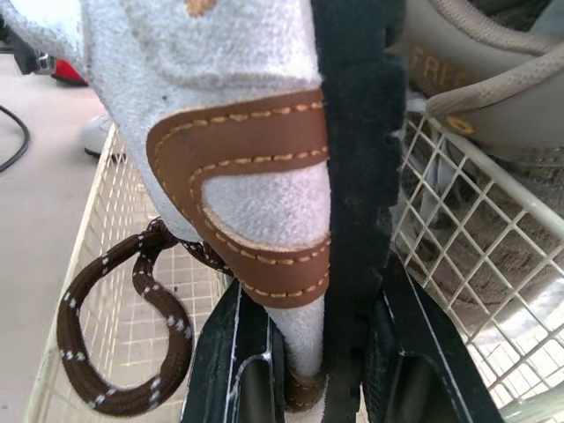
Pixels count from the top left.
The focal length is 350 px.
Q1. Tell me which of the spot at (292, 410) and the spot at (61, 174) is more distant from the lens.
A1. the spot at (61, 174)

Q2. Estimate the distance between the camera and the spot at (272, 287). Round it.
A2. 6 centimetres

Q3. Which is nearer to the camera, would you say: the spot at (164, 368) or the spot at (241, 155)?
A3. the spot at (241, 155)

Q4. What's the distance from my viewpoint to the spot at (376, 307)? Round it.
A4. 6 centimetres

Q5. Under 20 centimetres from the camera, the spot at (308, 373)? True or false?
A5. true

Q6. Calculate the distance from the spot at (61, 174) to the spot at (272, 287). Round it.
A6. 39 centimetres

